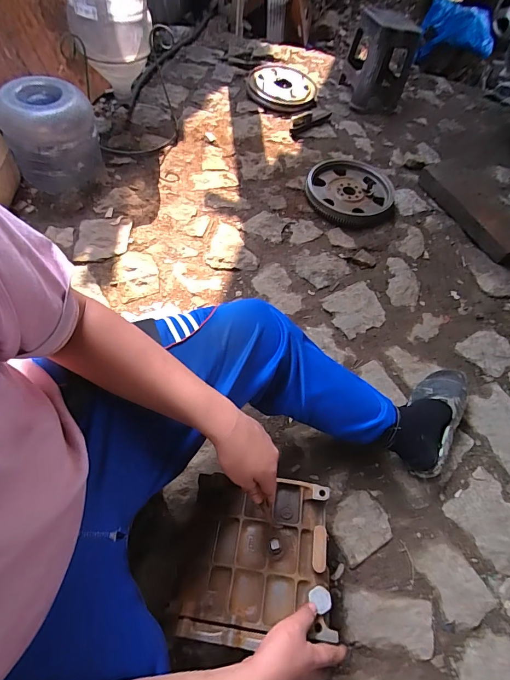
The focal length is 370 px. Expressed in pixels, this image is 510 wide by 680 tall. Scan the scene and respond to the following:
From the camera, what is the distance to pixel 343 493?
0.835 metres

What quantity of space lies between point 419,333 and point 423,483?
16.62 inches

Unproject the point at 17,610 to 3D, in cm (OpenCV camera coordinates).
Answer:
(-19.5, 22.2, 30.2)

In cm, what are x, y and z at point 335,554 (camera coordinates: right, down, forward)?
(17.1, 45.3, 77.6)

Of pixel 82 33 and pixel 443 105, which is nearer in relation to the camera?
pixel 82 33

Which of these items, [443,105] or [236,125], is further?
[443,105]

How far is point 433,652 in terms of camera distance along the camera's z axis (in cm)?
69.6

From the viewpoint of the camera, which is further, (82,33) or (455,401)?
(82,33)

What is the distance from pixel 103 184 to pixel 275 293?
68.8cm

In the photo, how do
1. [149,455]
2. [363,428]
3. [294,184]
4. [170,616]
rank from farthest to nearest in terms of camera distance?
1. [294,184]
2. [363,428]
3. [170,616]
4. [149,455]

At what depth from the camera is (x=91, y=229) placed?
43.80 inches

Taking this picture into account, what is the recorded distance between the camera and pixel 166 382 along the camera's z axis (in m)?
0.450

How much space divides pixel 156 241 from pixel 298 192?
0.547 meters

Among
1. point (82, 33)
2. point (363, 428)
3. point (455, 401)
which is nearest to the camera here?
point (363, 428)

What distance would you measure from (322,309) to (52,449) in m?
0.846

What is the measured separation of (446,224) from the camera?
1300 millimetres

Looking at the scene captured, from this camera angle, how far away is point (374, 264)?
1.190 m

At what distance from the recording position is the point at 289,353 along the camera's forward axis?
65.6 centimetres

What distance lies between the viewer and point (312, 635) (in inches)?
20.56

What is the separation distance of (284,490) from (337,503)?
8.75 inches

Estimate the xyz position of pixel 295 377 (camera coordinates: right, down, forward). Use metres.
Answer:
(0.073, 0.068, 0.666)

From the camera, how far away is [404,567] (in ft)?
2.544

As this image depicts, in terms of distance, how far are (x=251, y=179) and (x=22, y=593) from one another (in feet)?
4.336
